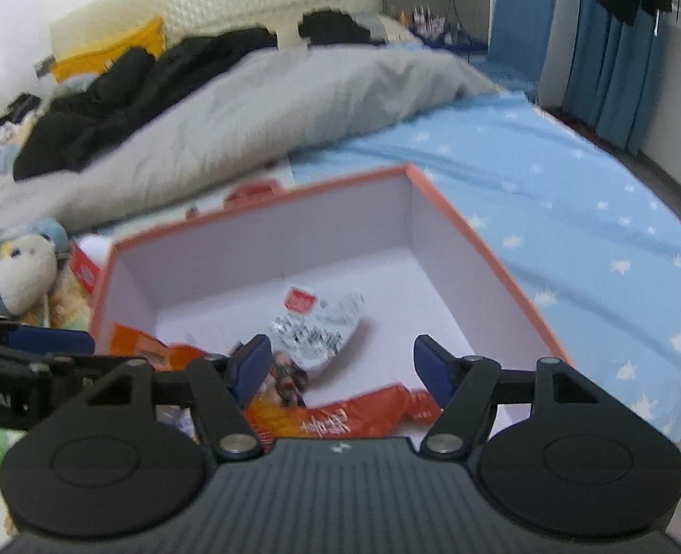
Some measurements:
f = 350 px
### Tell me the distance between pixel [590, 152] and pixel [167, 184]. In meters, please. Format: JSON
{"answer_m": 0.820}

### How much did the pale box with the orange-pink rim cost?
Can't tell from the photo.

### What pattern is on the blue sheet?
The blue sheet has a pattern of white stars.

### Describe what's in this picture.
A black gripper is held over an open pale box with a few colourful packets in it, with bedding and a stuffed toy around it.

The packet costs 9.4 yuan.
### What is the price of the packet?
9.4 yuan

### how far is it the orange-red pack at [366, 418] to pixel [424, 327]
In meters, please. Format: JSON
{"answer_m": 0.131}

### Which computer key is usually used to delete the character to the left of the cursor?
Backspace

